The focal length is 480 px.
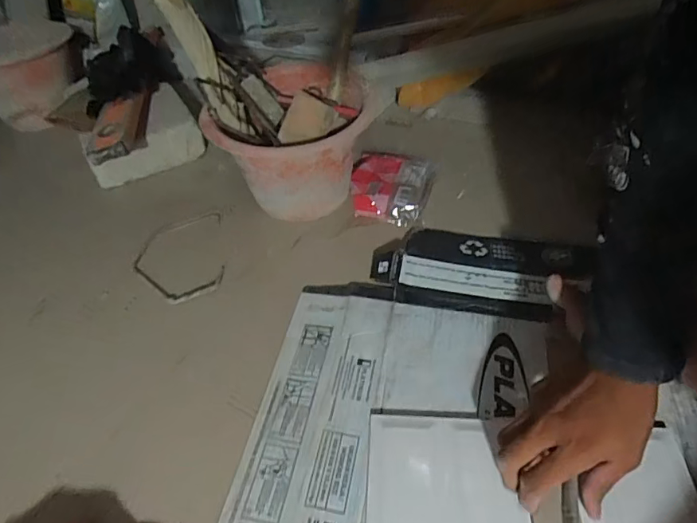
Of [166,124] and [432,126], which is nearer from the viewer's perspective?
[166,124]

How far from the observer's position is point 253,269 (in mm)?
678

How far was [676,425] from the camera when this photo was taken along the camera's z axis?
0.489 metres

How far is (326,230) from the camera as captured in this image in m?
0.728

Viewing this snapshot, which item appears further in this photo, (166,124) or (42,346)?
(166,124)

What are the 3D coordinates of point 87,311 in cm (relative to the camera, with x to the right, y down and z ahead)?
(-34.6, 6.6, 62.9)

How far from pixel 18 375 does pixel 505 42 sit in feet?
2.856

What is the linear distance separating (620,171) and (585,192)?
0.451 meters

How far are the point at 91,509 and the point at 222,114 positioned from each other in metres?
0.497

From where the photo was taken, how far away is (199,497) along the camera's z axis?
615mm

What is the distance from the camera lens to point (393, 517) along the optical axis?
1.457 feet

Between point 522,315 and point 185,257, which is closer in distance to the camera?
point 522,315

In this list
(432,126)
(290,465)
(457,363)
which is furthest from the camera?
(432,126)

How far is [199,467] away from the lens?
24.24 inches

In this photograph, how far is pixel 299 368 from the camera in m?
0.560

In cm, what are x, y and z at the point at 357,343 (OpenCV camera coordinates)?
(1.1, 9.9, 57.8)

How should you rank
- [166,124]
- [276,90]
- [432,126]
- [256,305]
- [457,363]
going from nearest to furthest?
[457,363] < [256,305] < [276,90] < [166,124] < [432,126]

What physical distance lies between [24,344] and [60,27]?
704 mm

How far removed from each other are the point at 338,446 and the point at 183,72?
0.859m

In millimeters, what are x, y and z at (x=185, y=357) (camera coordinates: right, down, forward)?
(-203, 119, 592)

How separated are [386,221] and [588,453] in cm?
41.2

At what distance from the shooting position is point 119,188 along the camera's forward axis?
0.804 meters

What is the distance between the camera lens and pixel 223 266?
0.677m
